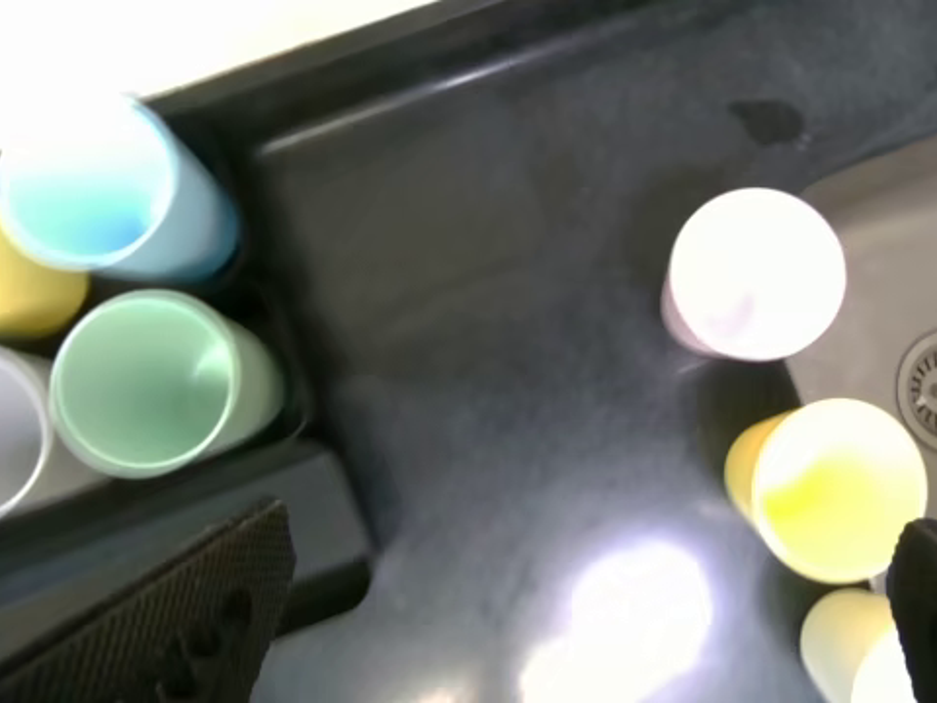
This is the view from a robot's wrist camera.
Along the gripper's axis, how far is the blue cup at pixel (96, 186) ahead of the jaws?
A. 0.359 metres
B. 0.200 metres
B
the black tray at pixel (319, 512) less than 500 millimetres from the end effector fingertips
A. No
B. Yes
B
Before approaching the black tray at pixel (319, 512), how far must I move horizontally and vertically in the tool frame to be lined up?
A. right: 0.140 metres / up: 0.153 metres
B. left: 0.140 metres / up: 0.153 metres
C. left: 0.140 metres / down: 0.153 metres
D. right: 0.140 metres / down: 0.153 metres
C
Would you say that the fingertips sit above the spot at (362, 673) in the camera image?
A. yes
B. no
A
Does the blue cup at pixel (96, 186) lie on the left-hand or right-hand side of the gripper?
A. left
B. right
A
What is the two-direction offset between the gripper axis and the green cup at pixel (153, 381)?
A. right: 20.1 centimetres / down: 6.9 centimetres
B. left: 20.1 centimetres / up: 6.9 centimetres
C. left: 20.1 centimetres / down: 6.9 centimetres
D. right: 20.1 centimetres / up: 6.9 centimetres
C
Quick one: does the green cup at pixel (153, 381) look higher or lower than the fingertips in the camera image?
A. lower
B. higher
B
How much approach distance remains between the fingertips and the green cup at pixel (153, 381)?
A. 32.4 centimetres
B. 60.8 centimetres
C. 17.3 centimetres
C
